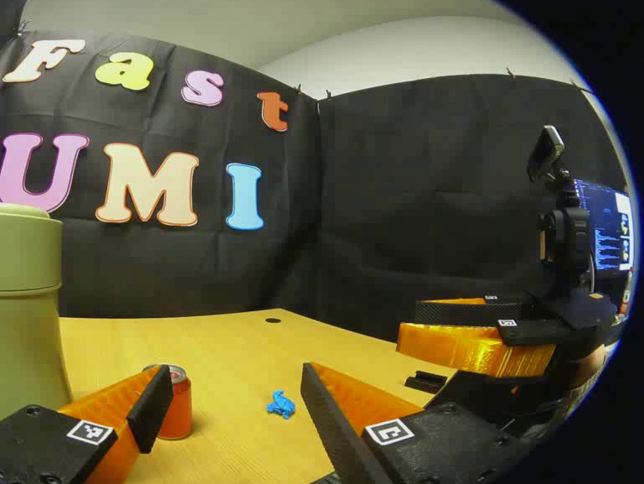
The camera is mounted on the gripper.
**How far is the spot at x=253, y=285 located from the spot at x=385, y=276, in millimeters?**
529

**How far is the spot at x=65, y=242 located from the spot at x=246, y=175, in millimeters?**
681

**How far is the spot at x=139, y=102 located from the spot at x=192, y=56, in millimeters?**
450

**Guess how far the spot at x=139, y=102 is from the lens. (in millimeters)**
625

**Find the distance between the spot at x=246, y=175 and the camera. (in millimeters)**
941

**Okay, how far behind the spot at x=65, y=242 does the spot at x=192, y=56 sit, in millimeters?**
363

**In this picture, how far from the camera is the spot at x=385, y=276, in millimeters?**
1063

